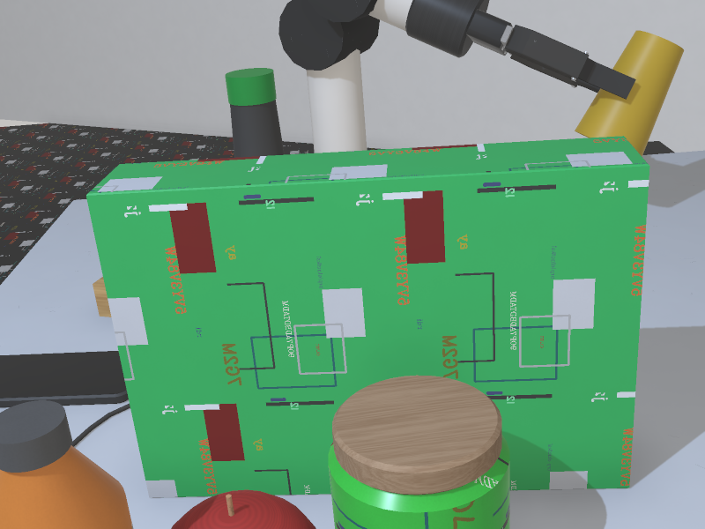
Query: Which of these is closer to the viewer: the box seen at 374,297 or the jar seen at 419,458?
Result: the jar
Query: What's the distance from my viewpoint to the cup seen at 643,96? [cm]
Result: 79.9 centimeters
Query: Give the depth of the point at 474,14 relative to the camera. [cm]
Result: 81.5 centimeters
Query: What's the distance from my viewpoint to the point at 630,311? [cm]
Result: 45.1 centimeters
Query: What's the camera's distance to the point at 87,508? [cm]
Result: 33.6 centimeters
Query: Need depth of the point at 81,491 from the camera. [cm]
Result: 33.7 centimeters
Query: From where this photo was taken, how far away is the point at 626,449? [cm]
Result: 48.5 centimeters
